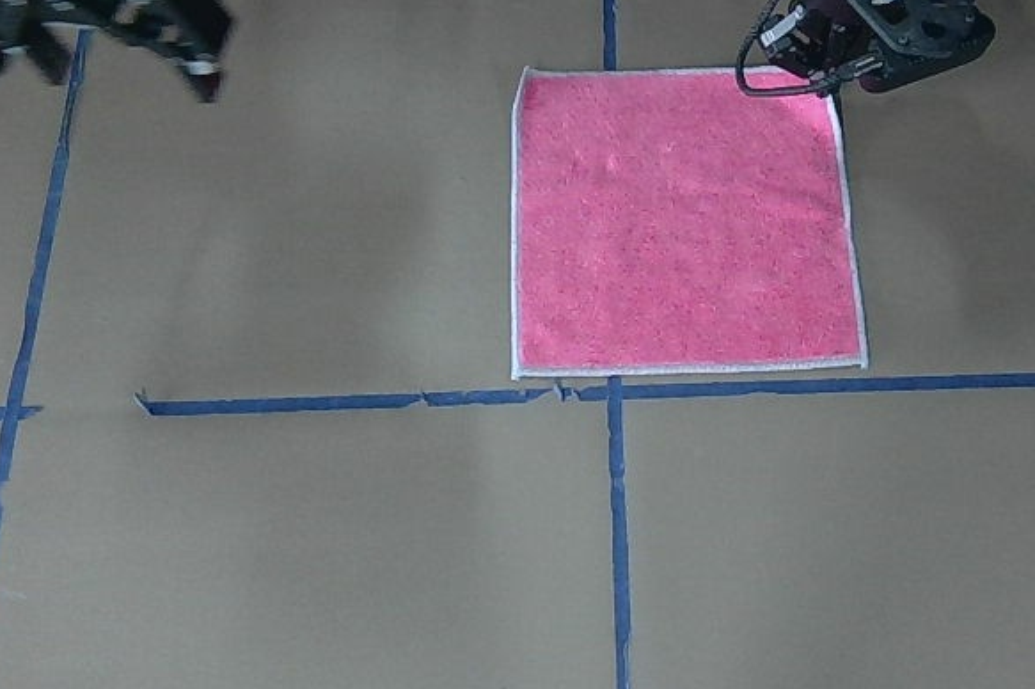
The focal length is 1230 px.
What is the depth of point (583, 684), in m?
0.756
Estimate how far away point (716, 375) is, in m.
0.842
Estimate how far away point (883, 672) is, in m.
0.767
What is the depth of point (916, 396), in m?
0.844
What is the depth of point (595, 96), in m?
0.924
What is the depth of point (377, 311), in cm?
84.7
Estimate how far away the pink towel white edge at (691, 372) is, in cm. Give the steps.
Endpoints: (515, 379), (867, 364)
Actual size ≈ 24.2 cm
Apparent size = sqrt((867 - 515)^2 + (379 - 364)^2) = 352 px
Depth = focal length * actual size / apparent size = 1230 * 24.2 / 352 = 84.6 cm
